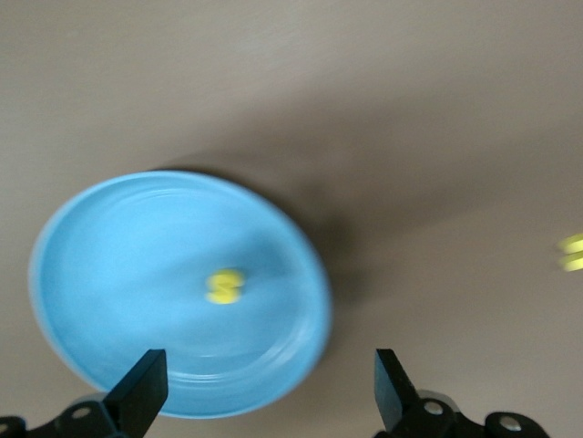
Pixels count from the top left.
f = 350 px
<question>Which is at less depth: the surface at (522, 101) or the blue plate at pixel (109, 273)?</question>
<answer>The surface at (522, 101)</answer>
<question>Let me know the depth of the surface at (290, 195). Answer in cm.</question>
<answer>23.2cm</answer>
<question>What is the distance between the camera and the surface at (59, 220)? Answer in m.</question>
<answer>0.212m</answer>
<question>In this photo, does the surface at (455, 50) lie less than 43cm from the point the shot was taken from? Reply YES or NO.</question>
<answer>YES</answer>
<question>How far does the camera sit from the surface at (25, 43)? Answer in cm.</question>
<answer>20.2cm</answer>
